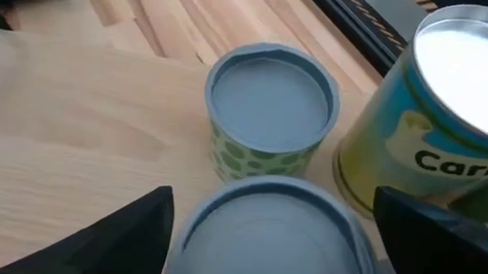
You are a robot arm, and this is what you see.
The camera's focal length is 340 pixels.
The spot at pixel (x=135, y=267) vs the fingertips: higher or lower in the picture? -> lower
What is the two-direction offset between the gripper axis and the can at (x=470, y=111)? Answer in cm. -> 7.0 cm right, then 2.4 cm up
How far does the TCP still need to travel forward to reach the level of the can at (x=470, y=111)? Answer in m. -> 0.019 m
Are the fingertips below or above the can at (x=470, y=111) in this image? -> below
